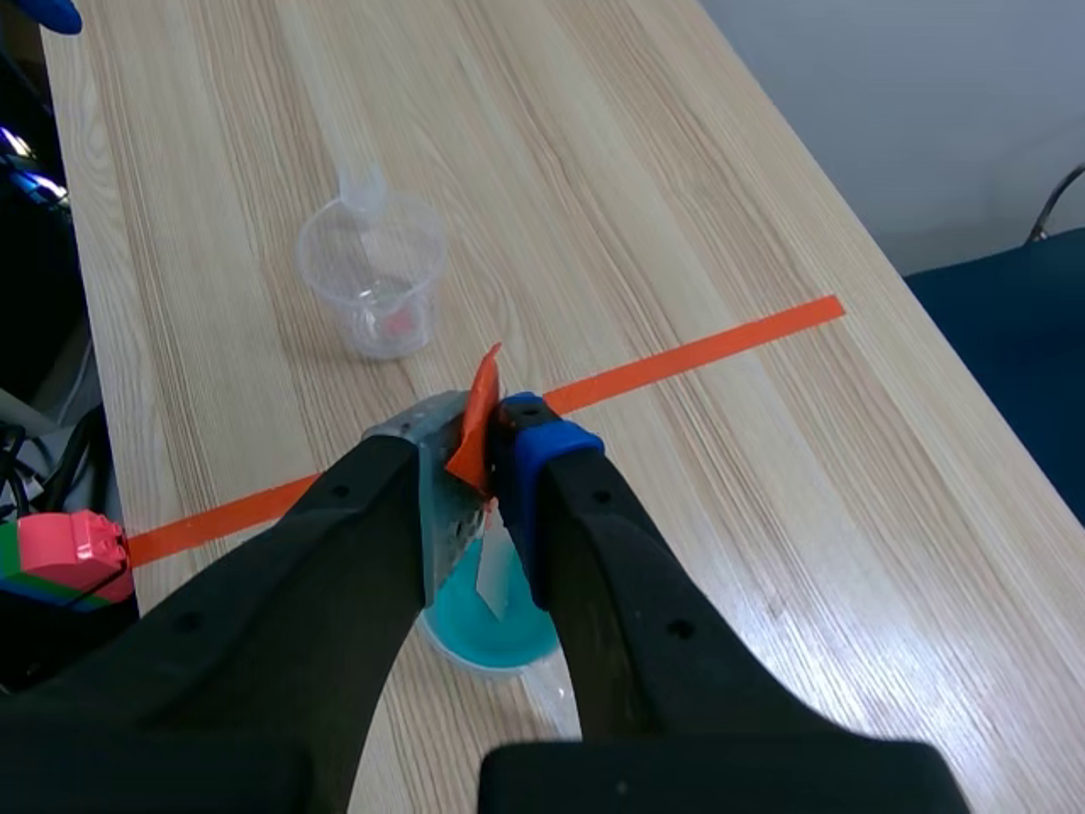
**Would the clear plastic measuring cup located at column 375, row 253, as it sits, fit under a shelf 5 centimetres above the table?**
No

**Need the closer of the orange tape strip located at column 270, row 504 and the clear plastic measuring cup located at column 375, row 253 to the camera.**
The orange tape strip

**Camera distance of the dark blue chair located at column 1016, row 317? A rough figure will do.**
87 centimetres

